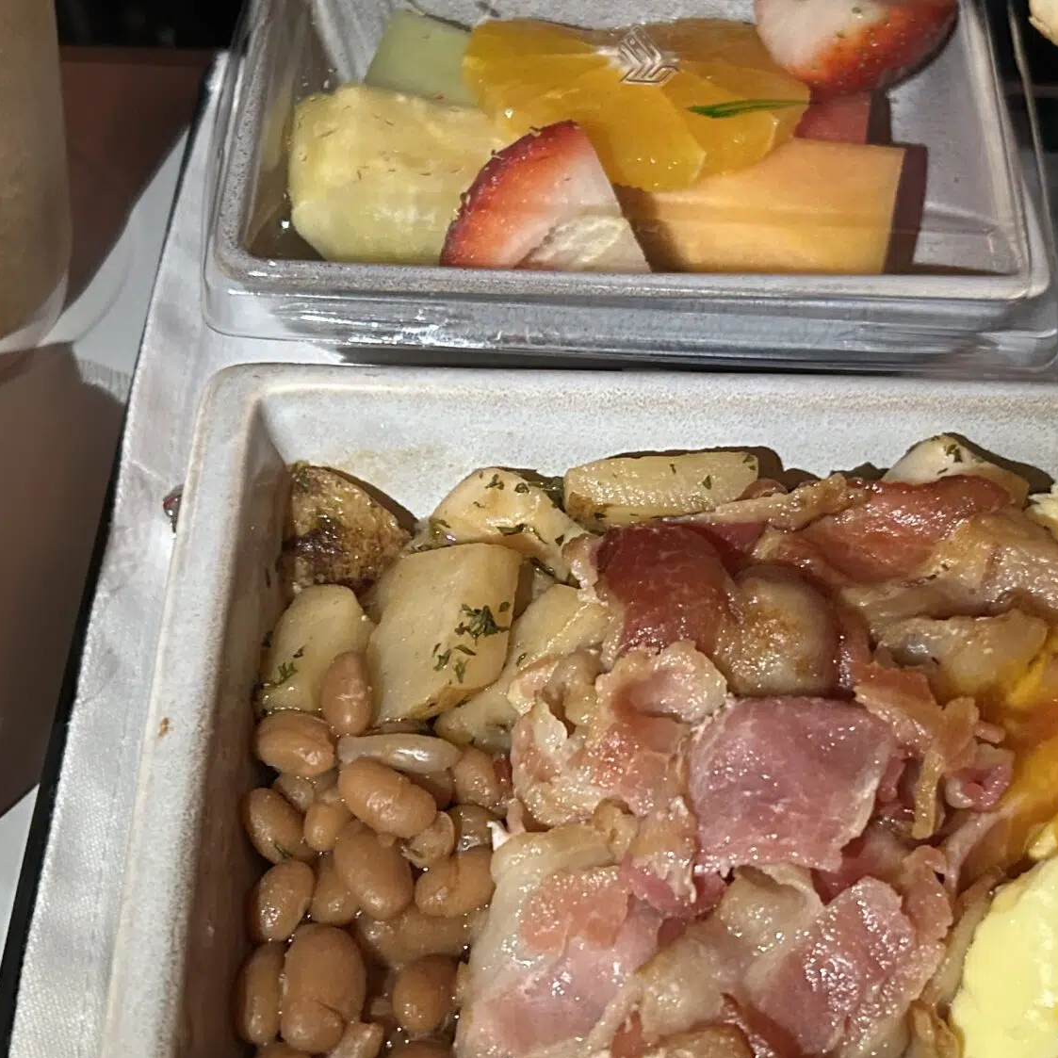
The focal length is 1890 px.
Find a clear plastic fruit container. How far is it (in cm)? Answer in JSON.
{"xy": [633, 317], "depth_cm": 28.4}
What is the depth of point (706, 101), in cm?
30.9
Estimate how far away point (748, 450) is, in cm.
27.6
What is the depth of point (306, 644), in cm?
25.8
